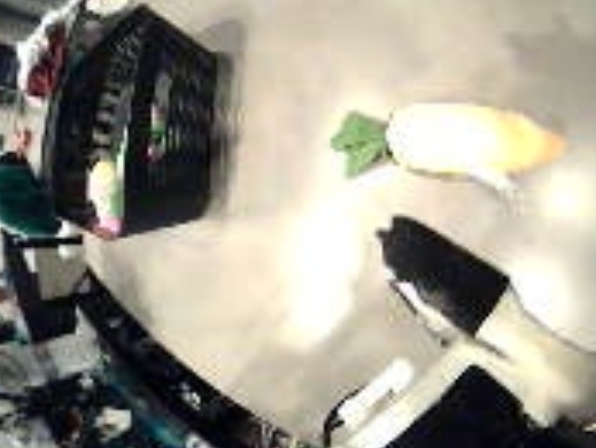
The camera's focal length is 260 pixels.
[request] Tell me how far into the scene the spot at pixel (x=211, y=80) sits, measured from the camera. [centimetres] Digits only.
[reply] 32.9
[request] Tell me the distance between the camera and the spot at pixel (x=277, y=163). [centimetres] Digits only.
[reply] 30.3
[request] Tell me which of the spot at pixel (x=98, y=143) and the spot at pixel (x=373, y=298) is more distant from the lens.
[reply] spot at pixel (x=98, y=143)
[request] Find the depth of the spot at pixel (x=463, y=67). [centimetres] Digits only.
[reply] 19.2
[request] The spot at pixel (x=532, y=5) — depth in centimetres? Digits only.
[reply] 13.7
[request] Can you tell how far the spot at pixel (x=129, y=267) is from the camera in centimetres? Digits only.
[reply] 50.6
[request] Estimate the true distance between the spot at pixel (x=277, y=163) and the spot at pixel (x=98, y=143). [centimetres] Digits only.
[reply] 48.0
